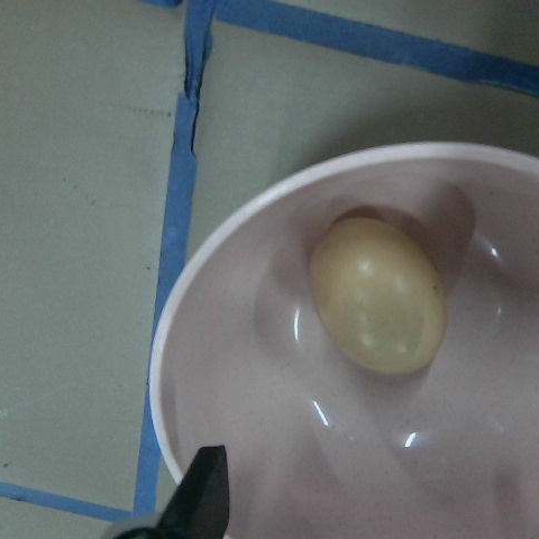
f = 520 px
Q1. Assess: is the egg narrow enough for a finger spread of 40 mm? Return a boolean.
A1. false

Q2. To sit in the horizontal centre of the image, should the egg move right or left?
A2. left

